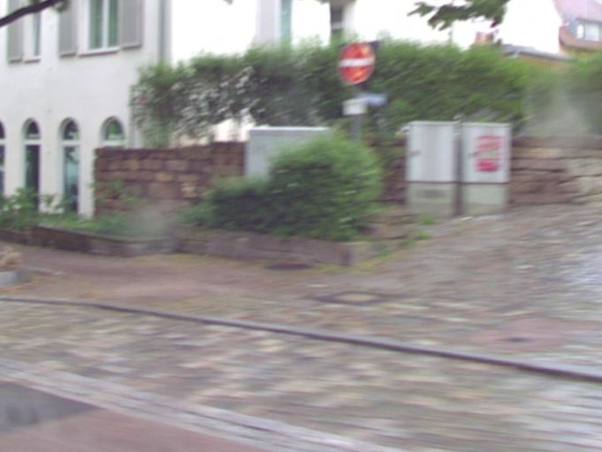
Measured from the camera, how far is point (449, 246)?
12.8 m

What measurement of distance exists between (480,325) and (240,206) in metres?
4.43

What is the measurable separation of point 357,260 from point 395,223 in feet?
3.27

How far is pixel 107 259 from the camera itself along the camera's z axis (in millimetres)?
13707

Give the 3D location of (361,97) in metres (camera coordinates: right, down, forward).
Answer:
(1.04, -2.17, 15.34)

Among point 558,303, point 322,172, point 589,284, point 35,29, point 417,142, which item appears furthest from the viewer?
point 35,29

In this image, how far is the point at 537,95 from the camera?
16188 mm

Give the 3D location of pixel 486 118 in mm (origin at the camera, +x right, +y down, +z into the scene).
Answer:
(3233, -1844, 15611)

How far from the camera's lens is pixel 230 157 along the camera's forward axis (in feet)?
51.1

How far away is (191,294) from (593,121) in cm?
1036

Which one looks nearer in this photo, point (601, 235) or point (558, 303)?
point (558, 303)

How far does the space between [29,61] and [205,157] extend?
773 cm

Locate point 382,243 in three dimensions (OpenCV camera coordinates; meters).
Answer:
(1.15, 0.24, 12.83)

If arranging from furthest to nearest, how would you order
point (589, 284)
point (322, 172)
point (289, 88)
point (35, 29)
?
point (35, 29), point (289, 88), point (322, 172), point (589, 284)

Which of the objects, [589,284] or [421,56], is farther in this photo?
[421,56]

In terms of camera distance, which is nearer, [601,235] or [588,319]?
[588,319]

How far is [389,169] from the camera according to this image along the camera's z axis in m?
14.7

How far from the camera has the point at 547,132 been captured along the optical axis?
15971mm

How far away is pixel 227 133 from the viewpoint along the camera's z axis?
18.7 m

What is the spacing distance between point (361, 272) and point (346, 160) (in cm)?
174

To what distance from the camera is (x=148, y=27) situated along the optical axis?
17897 millimetres

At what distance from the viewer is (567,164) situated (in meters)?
15.9

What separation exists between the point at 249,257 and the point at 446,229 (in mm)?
3194
